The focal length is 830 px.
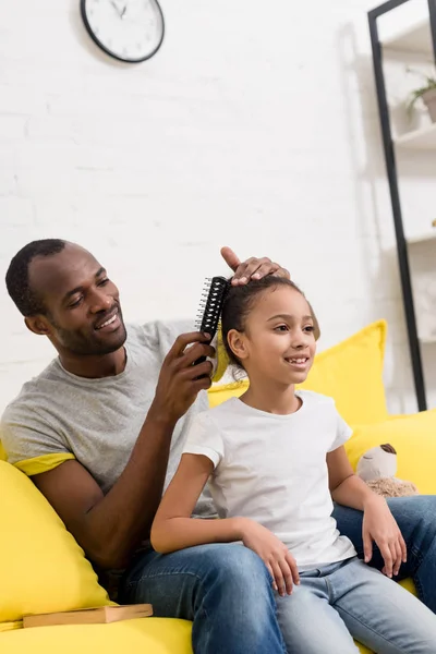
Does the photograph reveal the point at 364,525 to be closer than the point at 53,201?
Yes

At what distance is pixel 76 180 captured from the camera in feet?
7.25

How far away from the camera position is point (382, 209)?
2.87 metres

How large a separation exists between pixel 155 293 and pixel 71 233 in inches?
11.8

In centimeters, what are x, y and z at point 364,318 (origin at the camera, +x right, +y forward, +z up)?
(49, 278, 3)

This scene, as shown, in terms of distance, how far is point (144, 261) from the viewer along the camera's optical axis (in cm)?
232

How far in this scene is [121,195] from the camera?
90.0 inches

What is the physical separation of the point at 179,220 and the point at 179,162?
0.17 metres

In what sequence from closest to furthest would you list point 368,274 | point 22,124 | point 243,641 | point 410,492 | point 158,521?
point 243,641
point 158,521
point 410,492
point 22,124
point 368,274

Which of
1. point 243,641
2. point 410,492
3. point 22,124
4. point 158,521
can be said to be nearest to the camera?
point 243,641

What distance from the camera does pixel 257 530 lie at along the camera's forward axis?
120 cm

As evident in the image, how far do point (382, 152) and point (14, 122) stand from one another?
1.33 m

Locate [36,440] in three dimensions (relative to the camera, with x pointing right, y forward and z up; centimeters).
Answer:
(-32, 146, -20)

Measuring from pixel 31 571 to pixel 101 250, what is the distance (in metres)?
1.11

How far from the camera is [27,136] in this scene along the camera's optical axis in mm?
2135

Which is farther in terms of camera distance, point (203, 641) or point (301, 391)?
point (301, 391)

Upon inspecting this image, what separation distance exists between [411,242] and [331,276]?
36cm

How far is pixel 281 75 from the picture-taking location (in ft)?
8.73

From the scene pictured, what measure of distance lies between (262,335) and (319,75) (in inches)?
66.1

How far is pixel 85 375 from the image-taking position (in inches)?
62.2

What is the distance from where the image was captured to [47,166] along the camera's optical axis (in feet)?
7.09

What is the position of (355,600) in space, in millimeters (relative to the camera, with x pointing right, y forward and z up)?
(208, 1255, -412)

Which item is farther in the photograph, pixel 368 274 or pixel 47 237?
pixel 368 274
